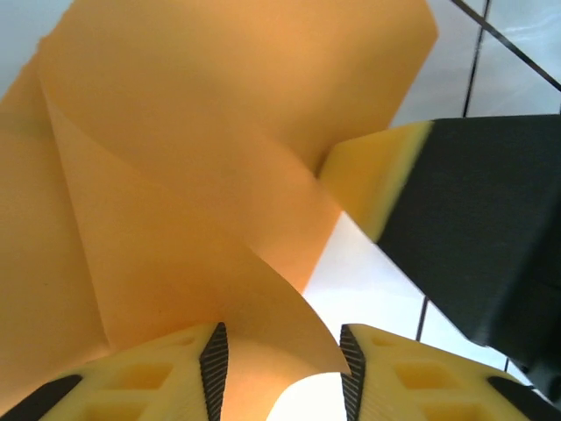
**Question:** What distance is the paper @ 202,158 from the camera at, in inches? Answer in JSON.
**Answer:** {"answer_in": 4.1}

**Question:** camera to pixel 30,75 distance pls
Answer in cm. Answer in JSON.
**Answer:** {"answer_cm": 8.1}

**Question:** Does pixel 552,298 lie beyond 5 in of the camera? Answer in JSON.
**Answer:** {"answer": false}

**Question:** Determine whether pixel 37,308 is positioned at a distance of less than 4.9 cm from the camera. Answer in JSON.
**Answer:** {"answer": false}

